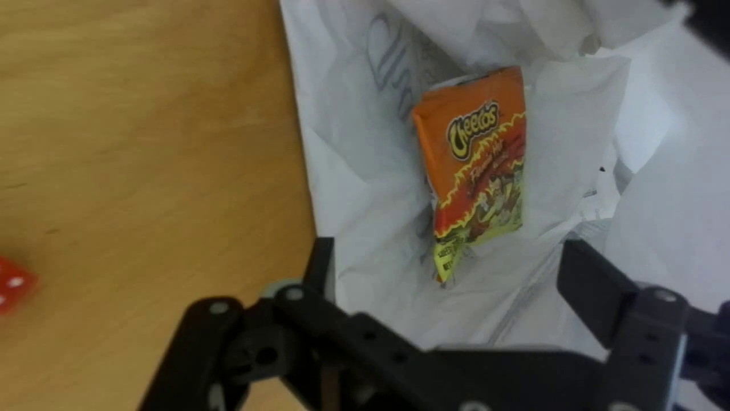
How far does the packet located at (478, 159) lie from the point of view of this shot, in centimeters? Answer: 27.9 centimeters
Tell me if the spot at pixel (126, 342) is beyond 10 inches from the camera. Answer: No
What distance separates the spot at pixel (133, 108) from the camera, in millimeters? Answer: 174 millimeters
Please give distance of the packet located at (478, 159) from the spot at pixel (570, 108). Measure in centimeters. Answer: 15.1 centimeters
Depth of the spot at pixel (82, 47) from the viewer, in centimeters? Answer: 16.1 centimeters
